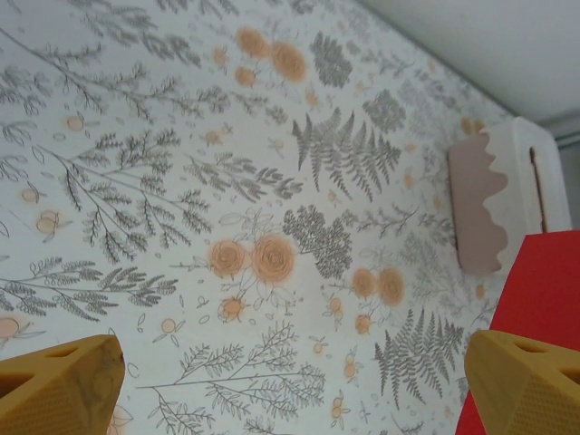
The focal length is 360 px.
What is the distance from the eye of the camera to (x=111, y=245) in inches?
9.22

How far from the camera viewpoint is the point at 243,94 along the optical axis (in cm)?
31.3

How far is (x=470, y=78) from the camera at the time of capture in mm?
613

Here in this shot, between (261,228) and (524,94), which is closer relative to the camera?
(261,228)

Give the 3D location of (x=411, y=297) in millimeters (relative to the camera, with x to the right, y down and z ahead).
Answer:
(138, 88, 391)

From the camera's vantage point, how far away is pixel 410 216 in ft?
1.361

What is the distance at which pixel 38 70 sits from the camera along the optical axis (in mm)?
227

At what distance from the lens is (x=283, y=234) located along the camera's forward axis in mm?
311

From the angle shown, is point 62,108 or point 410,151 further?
point 410,151

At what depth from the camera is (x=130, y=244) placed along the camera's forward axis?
0.789ft

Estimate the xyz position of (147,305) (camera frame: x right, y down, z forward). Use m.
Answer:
(-0.094, 0.060, 0.240)

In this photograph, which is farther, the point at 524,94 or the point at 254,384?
the point at 524,94

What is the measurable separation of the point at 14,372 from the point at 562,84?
2.733ft

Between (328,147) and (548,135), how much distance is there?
332 mm

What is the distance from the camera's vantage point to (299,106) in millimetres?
347

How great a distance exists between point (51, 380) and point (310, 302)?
0.849ft

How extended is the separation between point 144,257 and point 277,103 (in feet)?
0.603
